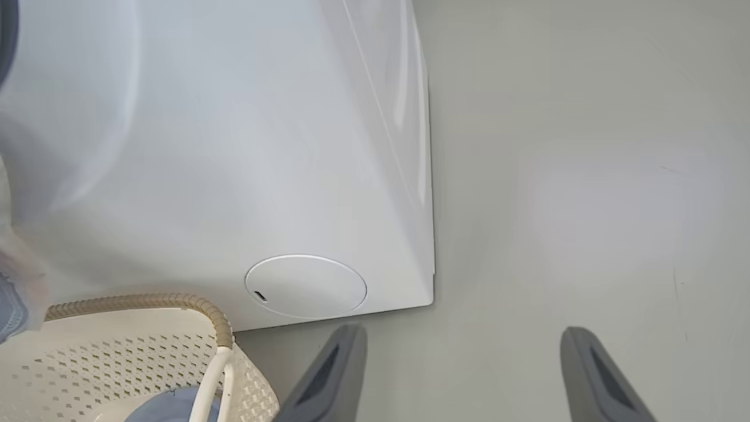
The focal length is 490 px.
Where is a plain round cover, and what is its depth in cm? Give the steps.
Location: (306, 284)
Edge pixels: (245, 287), (366, 287)
Size in the image = 366 - 245 = 121 px
True size: about 10.6 cm
Depth = focal length * true size / size in the image = 490 * 10.6 / 121 = 42.9 cm
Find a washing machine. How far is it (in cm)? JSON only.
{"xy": [207, 100], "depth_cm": 27.6}
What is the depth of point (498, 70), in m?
0.68
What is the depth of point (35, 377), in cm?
43.2
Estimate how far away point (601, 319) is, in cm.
45.0
